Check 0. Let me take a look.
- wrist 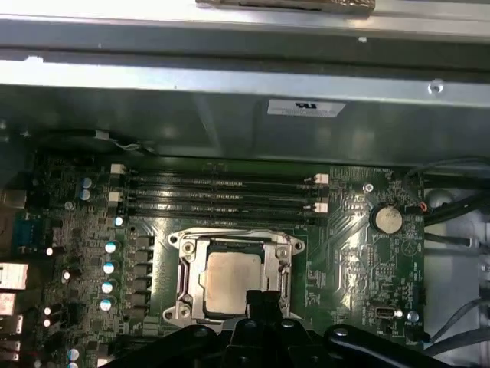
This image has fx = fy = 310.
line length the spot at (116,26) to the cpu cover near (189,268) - 17.3 cm
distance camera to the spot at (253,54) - 8.6 cm
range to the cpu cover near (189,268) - 22.3 cm
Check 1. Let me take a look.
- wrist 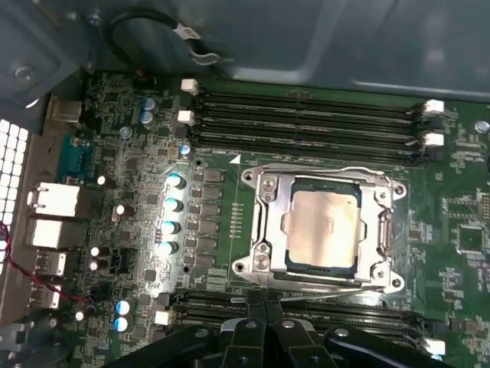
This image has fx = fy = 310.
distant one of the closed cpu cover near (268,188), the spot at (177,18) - The closed cpu cover near (268,188)
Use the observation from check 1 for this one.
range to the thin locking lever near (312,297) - 17.9 cm
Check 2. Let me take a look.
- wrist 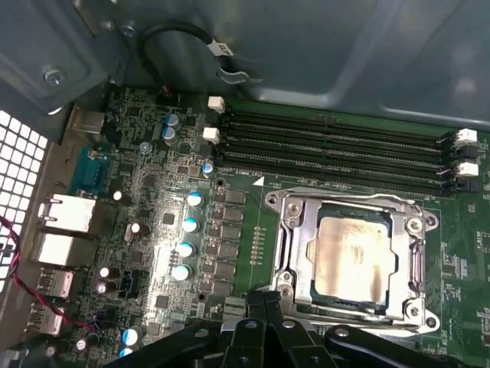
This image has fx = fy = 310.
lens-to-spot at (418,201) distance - 18.1 cm
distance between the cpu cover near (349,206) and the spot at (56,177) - 16.1 cm
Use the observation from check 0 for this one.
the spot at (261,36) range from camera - 8.6 cm
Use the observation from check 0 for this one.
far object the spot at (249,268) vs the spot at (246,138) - The spot at (249,268)
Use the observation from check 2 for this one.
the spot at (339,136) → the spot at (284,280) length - 9.4 cm
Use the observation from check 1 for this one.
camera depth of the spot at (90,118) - 18.4 cm
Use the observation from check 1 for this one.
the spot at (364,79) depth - 18.7 cm
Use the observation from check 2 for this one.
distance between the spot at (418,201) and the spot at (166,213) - 15.1 cm
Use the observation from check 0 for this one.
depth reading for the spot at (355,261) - 22.8 cm
